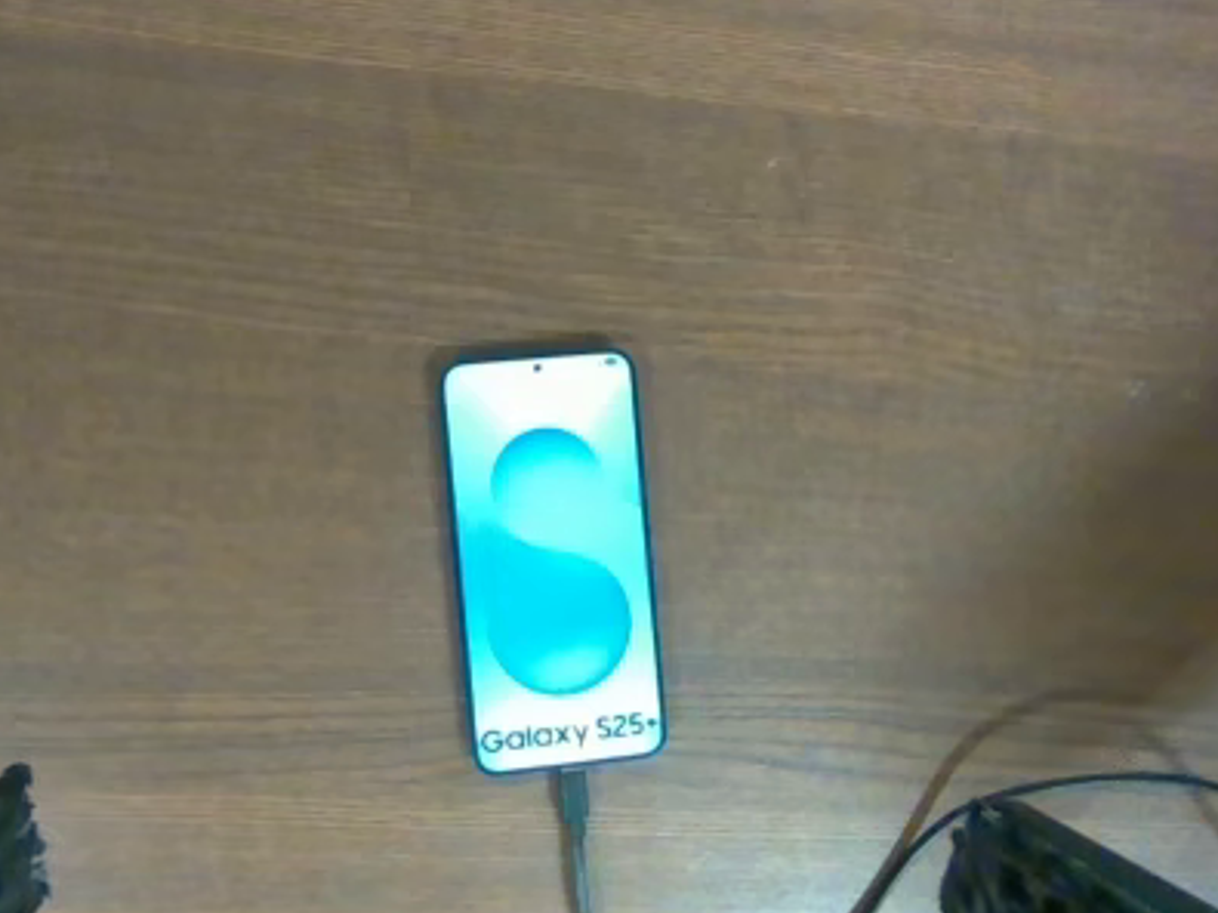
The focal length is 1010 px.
How much length does the phone at pixel x=541, y=411 have in mm? Number only.
Answer:
158
From this photo, how wide is the phone at pixel x=541, y=411 in mm? Number only.
Answer:
74
How much distance separates the camera from the phone at pixel x=541, y=411 in mm? Number only.
Answer:
384
